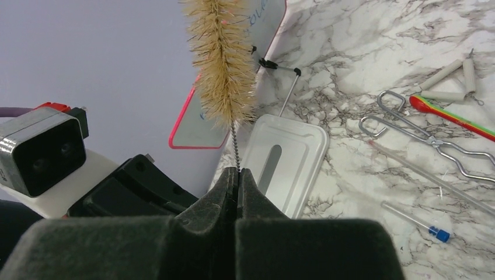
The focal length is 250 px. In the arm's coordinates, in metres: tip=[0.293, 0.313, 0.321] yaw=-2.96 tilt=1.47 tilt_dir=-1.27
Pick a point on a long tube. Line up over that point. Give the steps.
Long tube: at (442, 235)
Where the gripper would land: (426, 235)
Gap right in the image: about 0.019 m
Gap up in the image: about -0.003 m
Image right, in the arm's axes = (cos(yaw), sin(yaw)) = (cos(-2.96), sin(-2.96)) = (-0.984, -0.181)
Image up, in the arm's axes = (-sin(yaw), cos(yaw)) = (0.181, -0.984)
Move = gap right * image right + gap up * image up = 0.019 * (-0.984, -0.181) + (-0.003) * (0.181, -0.984) = (-0.019, 0.000) m
Goal = tip + move = (0.293, 0.313) + (-0.019, 0.000) = (0.274, 0.313) m
Distance to move = sqrt((-0.019)^2 + 0.000^2) = 0.019 m
Already lined up (within 0.02 m)? 0.019 < 0.02, so yes
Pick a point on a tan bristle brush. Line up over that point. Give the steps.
Tan bristle brush: at (220, 45)
Where the gripper would land: (426, 235)
Gap right in the image: about 0.044 m (measured parallel to the ground, though from here the point appears left of the landing spot)
Gap up in the image: about 0.034 m
Image right, in the arm's axes = (cos(yaw), sin(yaw)) = (cos(-2.96), sin(-2.96)) = (-0.984, -0.181)
Image up, in the arm's axes = (-sin(yaw), cos(yaw)) = (0.181, -0.984)
Move = gap right * image right + gap up * image up = 0.044 * (-0.984, -0.181) + 0.034 * (0.181, -0.984) = (-0.037, -0.041) m
Goal = tip + move = (0.293, 0.313) + (-0.037, -0.041) = (0.256, 0.272) m
Distance to move = sqrt((-0.037)^2 + (-0.041)^2) = 0.055 m
Already lined up (within 0.02 m)? 0.055 >= 0.02, so no
